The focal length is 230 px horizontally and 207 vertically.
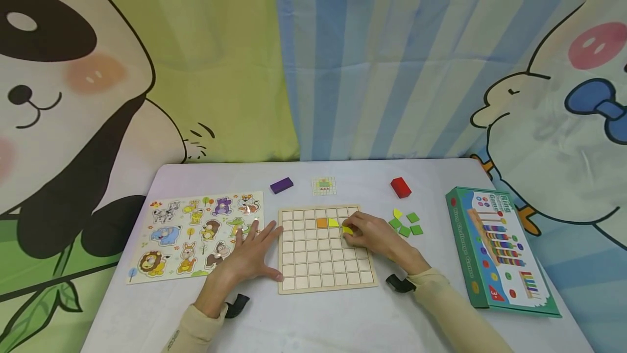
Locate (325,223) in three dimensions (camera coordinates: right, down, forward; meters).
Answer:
(0.024, 0.134, 0.592)

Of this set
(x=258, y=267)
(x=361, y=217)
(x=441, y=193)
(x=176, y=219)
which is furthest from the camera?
(x=441, y=193)

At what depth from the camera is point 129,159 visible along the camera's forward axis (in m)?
0.563

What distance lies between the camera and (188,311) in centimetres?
38.5

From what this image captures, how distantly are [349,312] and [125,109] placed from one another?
0.693 m

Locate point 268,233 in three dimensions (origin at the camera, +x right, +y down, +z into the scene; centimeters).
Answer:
(-11.2, 14.9, 54.5)

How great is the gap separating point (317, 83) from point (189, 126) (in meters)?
0.343

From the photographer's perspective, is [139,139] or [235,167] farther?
[235,167]

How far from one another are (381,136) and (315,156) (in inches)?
8.00

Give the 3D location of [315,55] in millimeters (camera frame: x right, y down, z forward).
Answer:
(-2, -249, 423)

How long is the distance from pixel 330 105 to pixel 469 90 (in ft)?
1.102

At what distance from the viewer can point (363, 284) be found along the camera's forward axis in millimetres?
512

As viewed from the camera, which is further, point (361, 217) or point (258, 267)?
point (361, 217)

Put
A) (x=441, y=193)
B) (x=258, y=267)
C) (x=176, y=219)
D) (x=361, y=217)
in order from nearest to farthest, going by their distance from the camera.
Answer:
(x=258, y=267), (x=361, y=217), (x=176, y=219), (x=441, y=193)

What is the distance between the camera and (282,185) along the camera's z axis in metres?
0.655

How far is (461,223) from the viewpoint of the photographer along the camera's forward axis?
57.1 cm

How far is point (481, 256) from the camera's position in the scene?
0.512m

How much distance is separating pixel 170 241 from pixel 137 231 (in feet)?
0.309

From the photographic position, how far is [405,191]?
643 millimetres

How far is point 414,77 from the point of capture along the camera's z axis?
1.705 ft

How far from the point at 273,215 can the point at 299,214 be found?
0.218 ft

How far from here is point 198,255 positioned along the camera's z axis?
1.753ft

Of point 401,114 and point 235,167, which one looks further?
point 235,167
